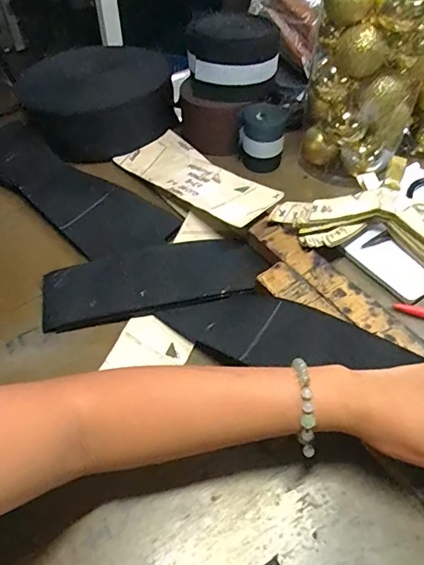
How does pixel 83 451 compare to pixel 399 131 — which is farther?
pixel 399 131

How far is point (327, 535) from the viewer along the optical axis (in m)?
0.365

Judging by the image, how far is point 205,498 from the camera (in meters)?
0.379

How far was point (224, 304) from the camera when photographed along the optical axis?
1.579 ft

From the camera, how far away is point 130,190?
60.8cm

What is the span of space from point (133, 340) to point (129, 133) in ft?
1.332

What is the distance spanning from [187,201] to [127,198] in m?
0.084

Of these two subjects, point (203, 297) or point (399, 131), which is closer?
point (203, 297)

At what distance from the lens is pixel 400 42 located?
49.6 centimetres

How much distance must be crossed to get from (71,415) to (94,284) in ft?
0.697

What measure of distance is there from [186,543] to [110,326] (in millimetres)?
214

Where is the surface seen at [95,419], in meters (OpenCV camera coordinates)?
(-0.080, 0.093, 0.317)

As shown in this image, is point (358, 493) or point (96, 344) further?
point (96, 344)

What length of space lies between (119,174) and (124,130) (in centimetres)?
12.8

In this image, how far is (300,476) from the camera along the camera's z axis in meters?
0.391

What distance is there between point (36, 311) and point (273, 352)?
0.261m

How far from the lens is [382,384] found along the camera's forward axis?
1.145 ft

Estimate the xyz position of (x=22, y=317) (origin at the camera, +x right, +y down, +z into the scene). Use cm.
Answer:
(-20.6, 3.7, 49.2)

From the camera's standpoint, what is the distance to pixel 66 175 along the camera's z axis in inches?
25.32

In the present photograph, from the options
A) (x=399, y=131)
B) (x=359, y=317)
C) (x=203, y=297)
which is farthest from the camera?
(x=399, y=131)

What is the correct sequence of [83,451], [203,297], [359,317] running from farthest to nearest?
[203,297], [359,317], [83,451]

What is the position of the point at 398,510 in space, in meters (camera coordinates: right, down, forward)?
(0.146, 0.177, 0.374)

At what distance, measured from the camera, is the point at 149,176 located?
62.1 centimetres
